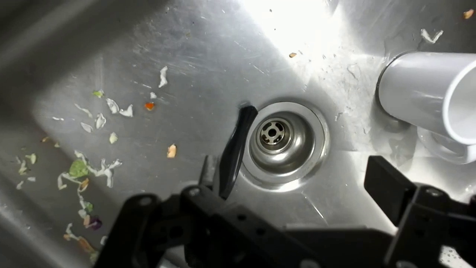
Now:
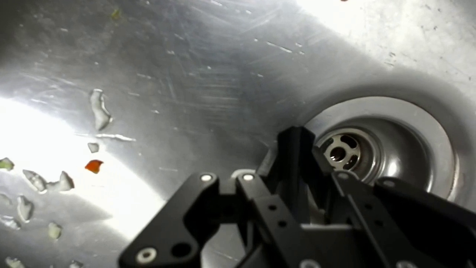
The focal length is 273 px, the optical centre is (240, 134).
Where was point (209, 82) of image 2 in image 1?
[222, 77]
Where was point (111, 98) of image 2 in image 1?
[171, 73]
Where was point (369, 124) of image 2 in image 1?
[290, 117]
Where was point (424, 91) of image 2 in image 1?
[316, 105]
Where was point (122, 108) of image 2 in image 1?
[176, 79]
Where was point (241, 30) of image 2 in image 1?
[244, 57]
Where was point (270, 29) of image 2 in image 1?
[257, 60]
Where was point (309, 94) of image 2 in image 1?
[267, 94]
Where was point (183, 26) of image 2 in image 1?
[218, 48]
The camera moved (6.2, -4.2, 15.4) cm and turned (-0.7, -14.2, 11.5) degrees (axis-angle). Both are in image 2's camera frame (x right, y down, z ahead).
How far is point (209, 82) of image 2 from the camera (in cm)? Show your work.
In image 1: (222, 77)
Lens distortion: small
Corrected for the turn = (222, 77) rotated by (0.7, 14.2, -11.5) degrees = (278, 71)
Disparity in x = 278 − 209 = 69 px
Pixels from centre = 278 − 240 = 38 px
Depth = (focal length × move right − pixels from centre × move ahead) ÷ disparity = (273 × 6.2 − 38 × 15.4) ÷ 69 = (1692.6 − 585.2) ÷ 69 = 1107.4 ÷ 69 = 16.0 cm
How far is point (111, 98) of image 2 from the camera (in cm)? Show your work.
In image 1: (171, 73)
Lens distortion: small
Corrected for the turn = (171, 73) rotated by (0.7, 14.2, -11.5) degrees = (229, 80)
Disparity in x = 229 − 111 = 118 px
Pixels from centre = 229 − 240 = -11 px
Depth = (focal length × move right − pixels from centre × move ahead) ÷ disparity = (273 × 6.2 − (-11) × 15.4) ÷ 118 = (1692.6 − (-169.4)) ÷ 118 = 1862 ÷ 118 = 15.8 cm
